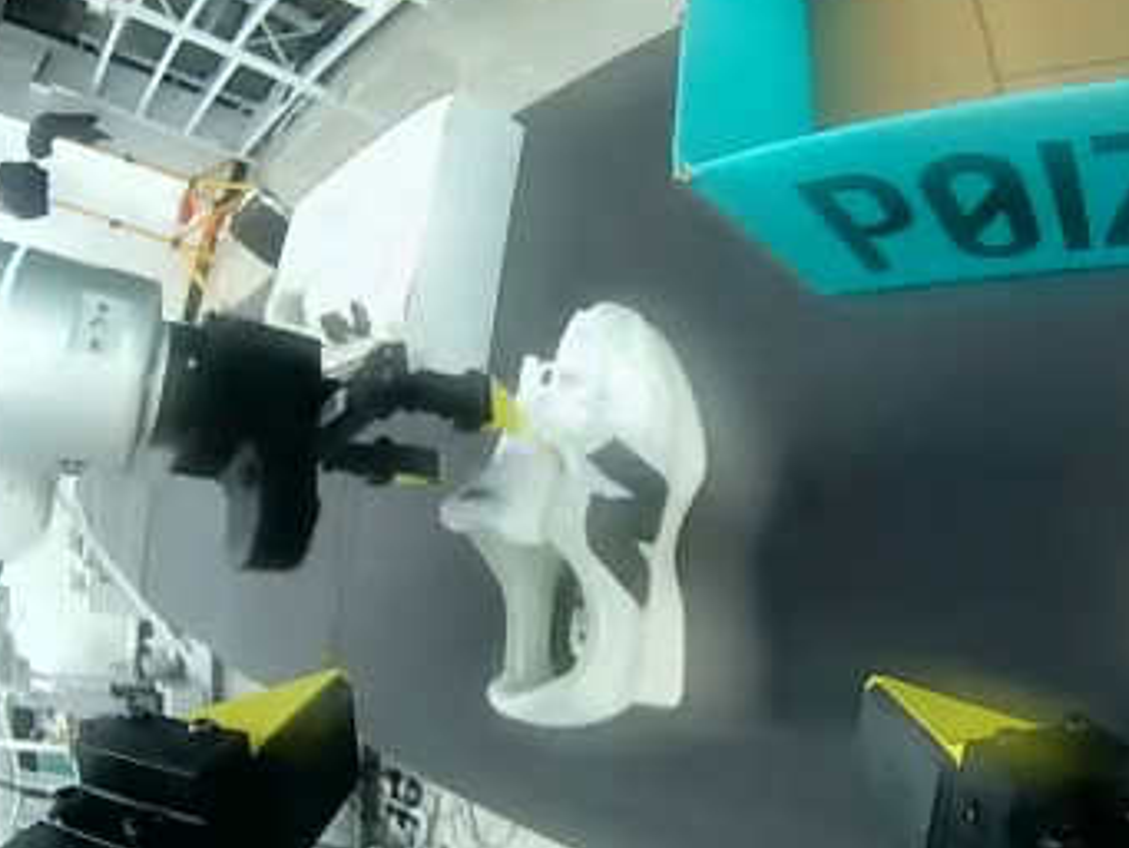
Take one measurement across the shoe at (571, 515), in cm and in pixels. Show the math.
Physical size: about 27.6 cm
Endpoints: (551, 725), (591, 309)
Size in the image = sqrt((591 - 551)^2 + (725 - 309)^2) = 418 px
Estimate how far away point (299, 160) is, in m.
3.73
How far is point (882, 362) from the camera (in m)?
0.40
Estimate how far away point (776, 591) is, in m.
0.41
